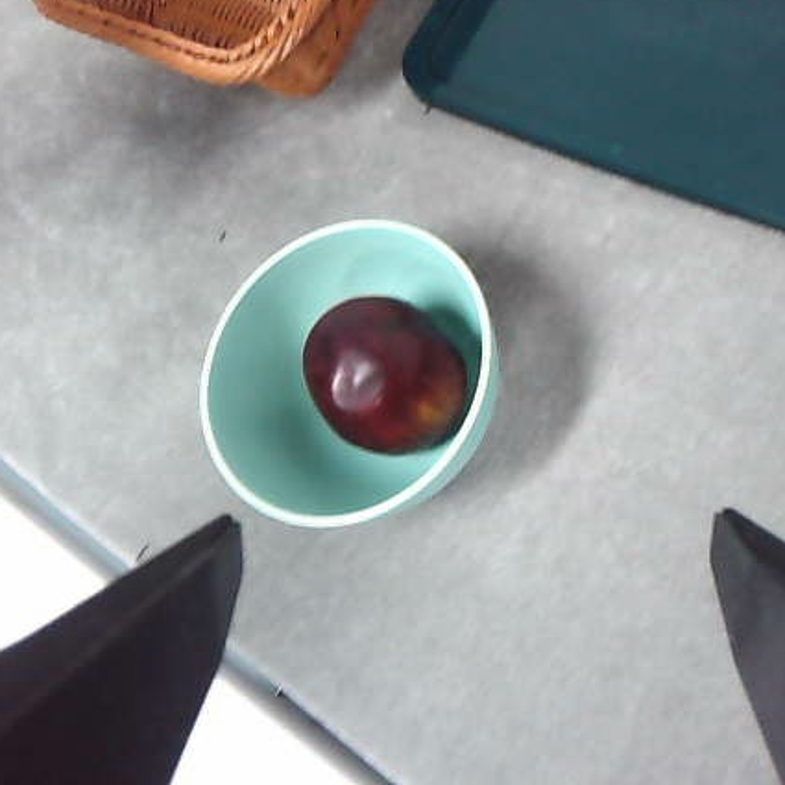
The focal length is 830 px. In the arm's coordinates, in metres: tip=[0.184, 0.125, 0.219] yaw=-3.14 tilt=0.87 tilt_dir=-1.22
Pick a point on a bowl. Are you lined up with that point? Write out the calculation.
Bowl: pixel (274, 451)
Where the gripper would land if it went straight down: (681, 647)
Gap right in the image ≈ -0.145 m
Gap up in the image ≈ 0.070 m
Image right, in the arm's axes = (cos(yaw), sin(yaw)) = (cos(-3.14), sin(-3.14)) = (-1.000, -0.002)
Image up, in the arm's axes = (-sin(yaw), cos(yaw)) = (0.002, -1.000)
Move = gap right × image right + gap up × image up = -0.145 × (-1.000, -0.002) + 0.070 × (0.002, -1.000) = (0.145, -0.070) m
New position = tip + move = (0.184, 0.125) + (0.145, -0.070) = (0.329, 0.055) m
Distance to move = √(0.145² + (-0.070)²) = 0.161 m
Lined up (within 0.02 m)? 0.161 ≥ 0.02, so no
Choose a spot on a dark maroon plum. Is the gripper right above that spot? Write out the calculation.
Dark maroon plum: pixel (385, 377)
Where the gripper would land if it went straight down: (681, 647)
Gap right in the image ≈ -0.089 m
Gap up in the image ≈ 0.088 m
Image right, in the arm's axes = (cos(yaw), sin(yaw)) = (cos(-3.14), sin(-3.14)) = (-1.000, -0.002)
Image up, in the arm's axes = (-sin(yaw), cos(yaw)) = (0.002, -1.000)
Move = gap right × image right + gap up × image up = -0.089 × (-1.000, -0.002) + 0.088 × (0.002, -1.000) = (0.089, -0.088) m
New position = tip + move = (0.184, 0.125) + (0.089, -0.088) = (0.273, 0.037) m
Distance to move = √(0.089² + (-0.088)²) = 0.125 m
Lined up (within 0.02 m)? 0.125 ≥ 0.02, so no
